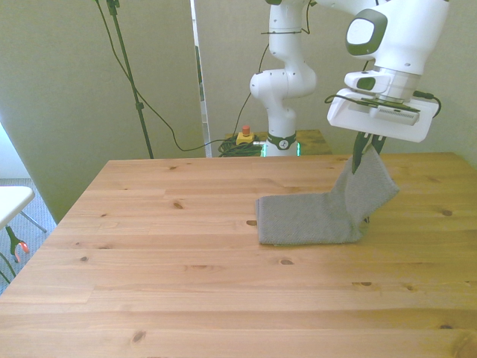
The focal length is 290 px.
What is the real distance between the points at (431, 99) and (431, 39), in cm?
12.0
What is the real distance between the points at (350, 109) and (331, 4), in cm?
31.6
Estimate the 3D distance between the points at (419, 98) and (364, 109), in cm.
10.7
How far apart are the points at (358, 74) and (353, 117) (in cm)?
8.2
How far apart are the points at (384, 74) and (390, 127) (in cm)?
11.0
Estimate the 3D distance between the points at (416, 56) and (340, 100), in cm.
13.9
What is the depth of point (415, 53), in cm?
50.2
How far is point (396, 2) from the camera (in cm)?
51.5
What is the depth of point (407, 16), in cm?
49.0
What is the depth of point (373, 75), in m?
0.539
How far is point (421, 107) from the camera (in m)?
0.561
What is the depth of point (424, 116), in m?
0.568
